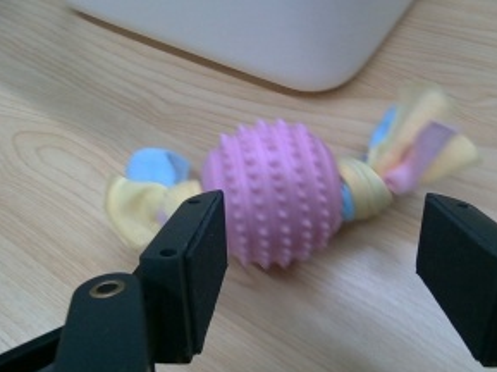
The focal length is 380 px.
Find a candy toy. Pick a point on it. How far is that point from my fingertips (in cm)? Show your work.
Where the fingertips would meet: at (321, 228), depth ≈ 11.2 cm
Candy toy: at (296, 192), depth ≈ 13.4 cm
Ahead = object depth − fingertip depth = 13.4 − 11.2 = 2.2 cm
Right of the fingertips ≈ -0.7 cm
Down from the fingertips ≈ -1.2 cm
Straight-line distance = √(ahead² + right² + down²) = √(2.2² + (-0.7)² + (-1.2)²) = 2.6 cm
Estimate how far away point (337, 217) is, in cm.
14.5
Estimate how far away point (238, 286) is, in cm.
16.1
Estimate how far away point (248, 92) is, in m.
0.223
